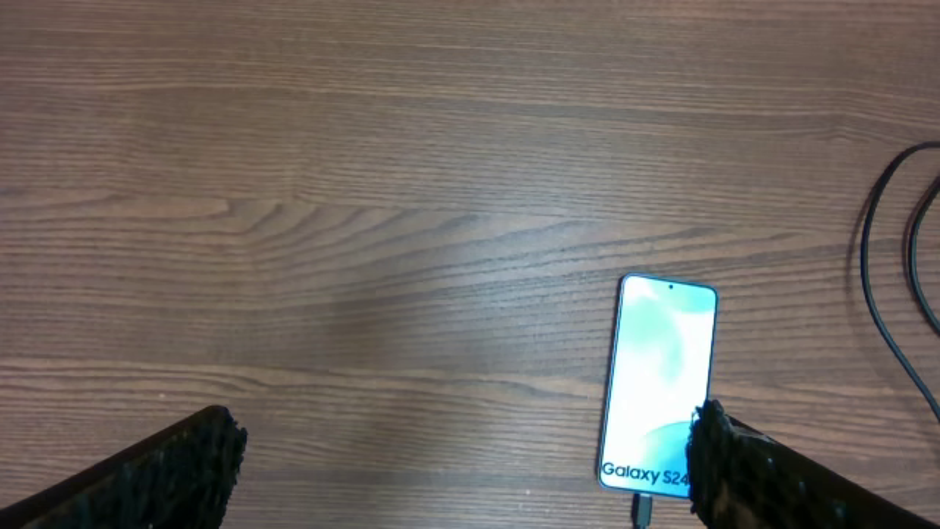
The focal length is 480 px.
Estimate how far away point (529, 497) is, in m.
0.35
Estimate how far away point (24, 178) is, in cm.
35.1
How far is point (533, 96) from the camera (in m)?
0.38
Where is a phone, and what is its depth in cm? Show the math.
Pixel: (667, 309)
Edges: (644, 493), (671, 281)
Span in pixels = sqrt((671 - 644)^2 + (493 - 281)^2) = 214 px
Physical span ≈ 15.6 cm
Depth = focal length * physical span / span in pixels = 480 * 15.6 / 214 = 35.0 cm
